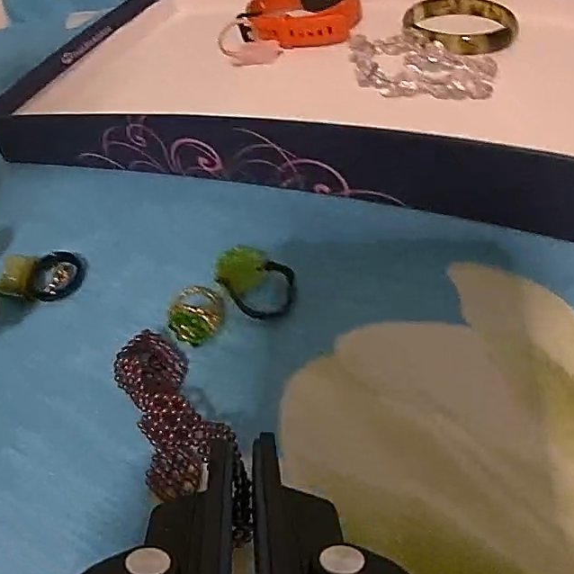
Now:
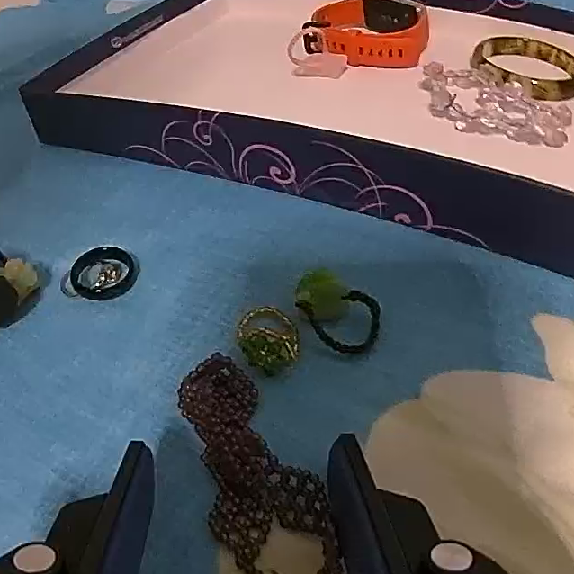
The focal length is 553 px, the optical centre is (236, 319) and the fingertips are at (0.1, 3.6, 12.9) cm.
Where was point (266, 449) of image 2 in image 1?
[194, 410]
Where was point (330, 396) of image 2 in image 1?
[251, 359]
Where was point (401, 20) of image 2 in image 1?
out of view
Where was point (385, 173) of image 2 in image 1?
[301, 148]
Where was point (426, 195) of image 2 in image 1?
[341, 164]
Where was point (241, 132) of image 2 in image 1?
[169, 130]
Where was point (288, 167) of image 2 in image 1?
[213, 156]
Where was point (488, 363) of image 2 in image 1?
[403, 315]
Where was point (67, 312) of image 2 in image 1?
[29, 313]
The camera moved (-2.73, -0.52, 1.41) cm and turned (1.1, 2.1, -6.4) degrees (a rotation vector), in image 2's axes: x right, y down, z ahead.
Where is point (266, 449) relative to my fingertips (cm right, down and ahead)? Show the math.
In image 1: (194, 410)
Lens distortion: small
With the camera's turn undone = (194, 410) rotated by (-1.1, -2.1, 6.4) degrees = (163, 415)
Shift in x = 163 − 266 = -103 px
Pixels from centre = 163 − 236 = -73 px
Depth = (focal length × move right − pixels from centre × move ahead) ÷ shift = (553 × (-2.73) − (-73) × 1.41) ÷ (-103) = (-1509.69 − (-102.93)) ÷ (-103) = -1406.76 ÷ (-103) = 13.7 cm
Right of the camera = (x − centre x) × depth ÷ focal length = (266 − 236) × 13.7 ÷ 553 = 0.7 cm
Down from the camera = (y − centre y) × depth ÷ focal length = (449 − 319) × 13.7 ÷ 553 = 3.2 cm
Offset = (right, down, depth) − fingertips = (0.7, 3.2, 13.7) − (0.1, 3.6, 12.9) = (0.6, -0.4, 0.8) cm
If I closed now, would that point be between the fingertips? maybe
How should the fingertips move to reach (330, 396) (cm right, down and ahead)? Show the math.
In image 1: (251, 359)
Lens distortion: small
With the camera's turn undone = (251, 359) rotated by (-1.1, -2.1, 6.4) degrees = (226, 370)
Shift in x = 226 − 330 = -104 px
Pixels from centre = 226 − 236 = -10 px
Depth = (focal length × move right − pixels from centre × move ahead) ÷ shift = (553 × (-2.73) − (-10) × 1.41) ÷ (-104) = (-1509.69 − (-14.1)) ÷ (-104) = -1495.59 ÷ (-104) = 14.4 cm
Right of the camera = (x − centre x) × depth ÷ focal length = (330 − 236) × 14.4 ÷ 553 = 2.4 cm
Down from the camera = (y − centre y) × depth ÷ focal length = (396 − 319) × 14.4 ÷ 553 = 2.0 cm
Offset = (right, down, depth) − fingertips = (2.4, 2.0, 14.4) − (0.1, 3.6, 12.9) = (2.3, -1.6, 1.5) cm
If I closed now, would that point be between the fingertips? no
